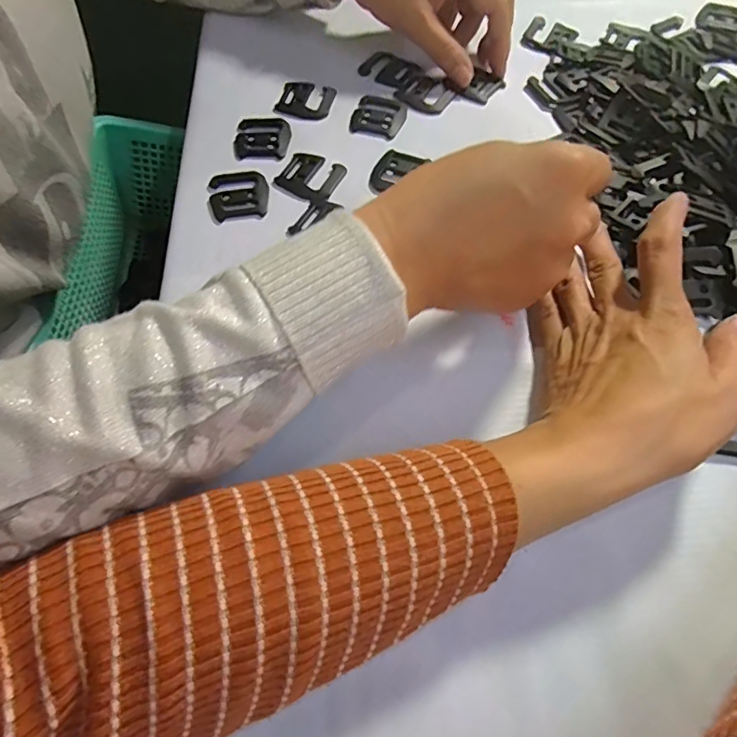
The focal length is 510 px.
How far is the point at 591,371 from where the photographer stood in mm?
223

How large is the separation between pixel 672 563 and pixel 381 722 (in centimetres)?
14.2

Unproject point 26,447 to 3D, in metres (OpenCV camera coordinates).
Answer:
(-0.103, 0.024, 0.152)

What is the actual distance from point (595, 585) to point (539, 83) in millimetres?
354

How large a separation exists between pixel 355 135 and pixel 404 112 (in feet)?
0.136

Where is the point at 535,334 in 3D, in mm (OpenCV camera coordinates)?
(91, -19, 277)

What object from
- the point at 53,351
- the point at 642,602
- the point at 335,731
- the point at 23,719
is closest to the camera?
the point at 23,719

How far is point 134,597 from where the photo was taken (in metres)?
0.152

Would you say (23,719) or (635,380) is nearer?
(23,719)

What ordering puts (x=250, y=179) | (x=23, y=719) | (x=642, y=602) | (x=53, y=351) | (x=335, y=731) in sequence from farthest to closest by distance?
(x=250, y=179)
(x=642, y=602)
(x=335, y=731)
(x=53, y=351)
(x=23, y=719)

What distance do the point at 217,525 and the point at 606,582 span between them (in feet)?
0.546

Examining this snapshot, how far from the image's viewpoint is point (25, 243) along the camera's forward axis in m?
0.297

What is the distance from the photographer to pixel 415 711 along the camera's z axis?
0.645ft

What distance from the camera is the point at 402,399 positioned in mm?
257

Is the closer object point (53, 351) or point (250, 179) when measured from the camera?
point (53, 351)

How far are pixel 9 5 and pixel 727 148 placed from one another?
43.5 centimetres

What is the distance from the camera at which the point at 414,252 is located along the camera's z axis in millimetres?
202

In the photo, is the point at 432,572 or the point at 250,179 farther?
the point at 250,179

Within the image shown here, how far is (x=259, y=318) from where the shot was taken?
7.11 inches

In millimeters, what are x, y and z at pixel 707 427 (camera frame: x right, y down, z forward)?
(131, 23, 197)

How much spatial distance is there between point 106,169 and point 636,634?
20.51 inches

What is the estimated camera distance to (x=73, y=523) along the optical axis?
165 mm

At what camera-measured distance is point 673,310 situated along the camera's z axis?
8.81 inches
